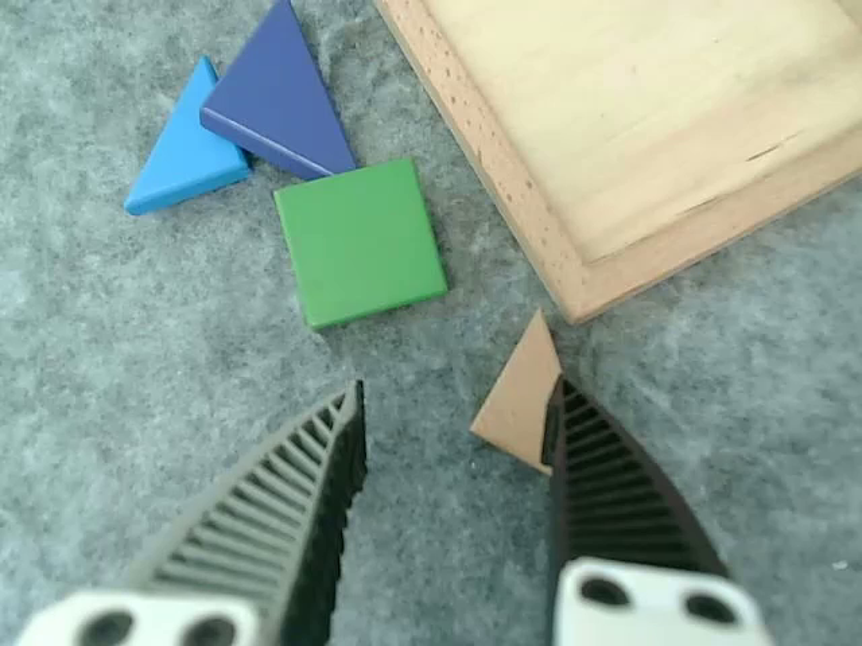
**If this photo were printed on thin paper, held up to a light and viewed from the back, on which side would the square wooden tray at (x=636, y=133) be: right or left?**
left

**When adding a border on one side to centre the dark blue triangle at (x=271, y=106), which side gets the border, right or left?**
left

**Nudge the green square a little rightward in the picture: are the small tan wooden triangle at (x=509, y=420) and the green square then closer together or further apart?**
closer together

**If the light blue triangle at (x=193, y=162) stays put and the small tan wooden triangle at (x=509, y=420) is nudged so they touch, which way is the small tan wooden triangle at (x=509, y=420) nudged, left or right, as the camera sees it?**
left

